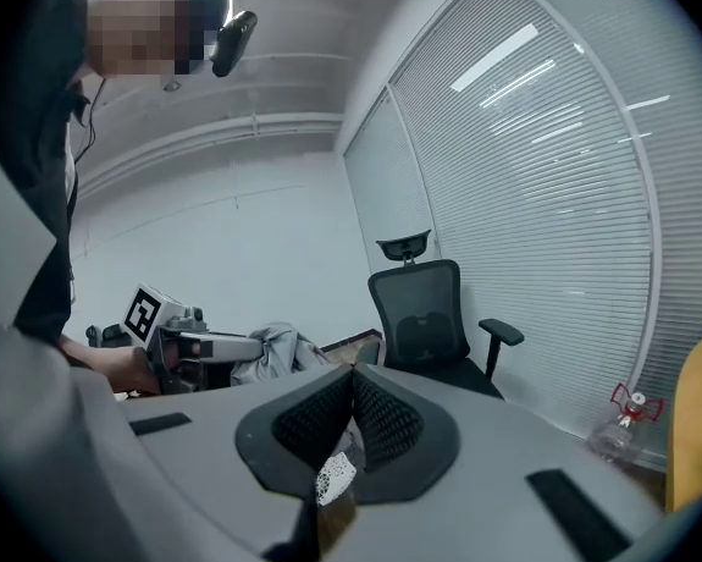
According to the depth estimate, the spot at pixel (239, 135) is 157 cm from the camera.
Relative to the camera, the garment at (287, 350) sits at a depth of 20 cm.
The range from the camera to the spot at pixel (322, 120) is 172 cm.
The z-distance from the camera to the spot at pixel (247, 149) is 190 cm.
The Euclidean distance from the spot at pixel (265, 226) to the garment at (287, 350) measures 219 cm.
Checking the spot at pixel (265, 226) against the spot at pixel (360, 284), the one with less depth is the spot at pixel (265, 226).
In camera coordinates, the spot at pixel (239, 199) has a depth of 193 cm.
